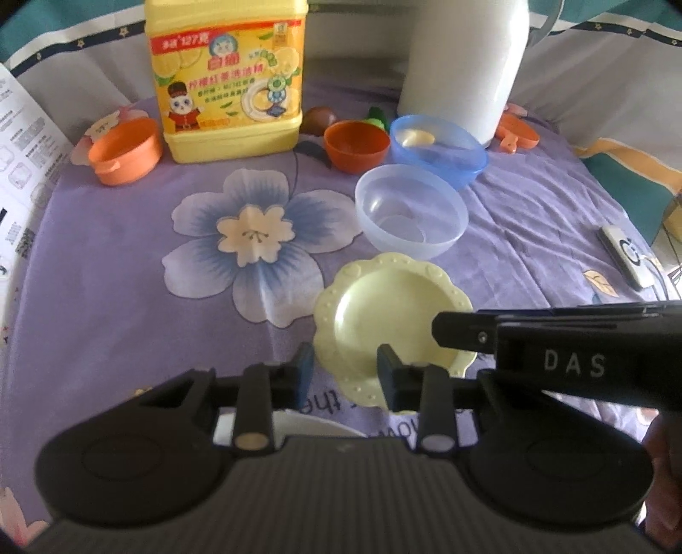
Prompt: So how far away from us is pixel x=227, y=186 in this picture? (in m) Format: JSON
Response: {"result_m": 0.285}

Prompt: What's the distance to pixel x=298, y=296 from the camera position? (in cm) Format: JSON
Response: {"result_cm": 22.4}

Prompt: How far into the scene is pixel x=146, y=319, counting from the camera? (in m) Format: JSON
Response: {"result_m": 0.197}

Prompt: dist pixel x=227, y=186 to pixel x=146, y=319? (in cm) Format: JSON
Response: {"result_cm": 15.0}

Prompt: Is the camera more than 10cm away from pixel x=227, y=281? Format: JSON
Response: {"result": true}

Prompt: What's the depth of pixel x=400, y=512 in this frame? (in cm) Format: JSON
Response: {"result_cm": 4.1}

